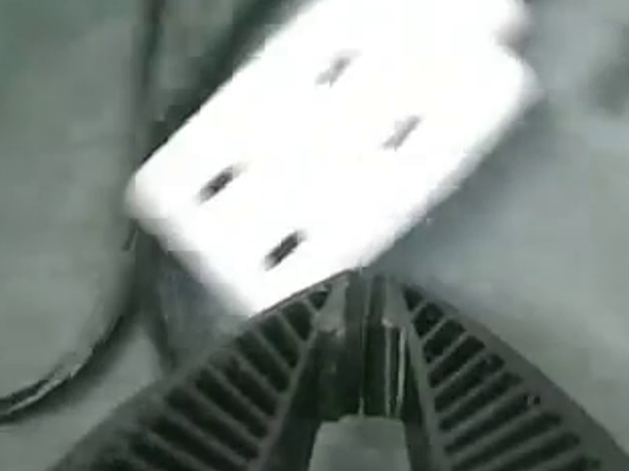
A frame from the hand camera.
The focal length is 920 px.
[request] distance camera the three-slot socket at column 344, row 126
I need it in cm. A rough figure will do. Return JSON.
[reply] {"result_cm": 14}
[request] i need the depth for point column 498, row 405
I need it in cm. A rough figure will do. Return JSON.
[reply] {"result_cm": 10}
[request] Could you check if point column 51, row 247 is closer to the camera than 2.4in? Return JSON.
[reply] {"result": false}
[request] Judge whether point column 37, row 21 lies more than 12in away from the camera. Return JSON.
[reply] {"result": false}
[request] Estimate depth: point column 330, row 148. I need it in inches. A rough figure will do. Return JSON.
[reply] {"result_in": 6}
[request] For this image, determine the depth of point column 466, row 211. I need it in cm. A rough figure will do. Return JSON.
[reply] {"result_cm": 15}
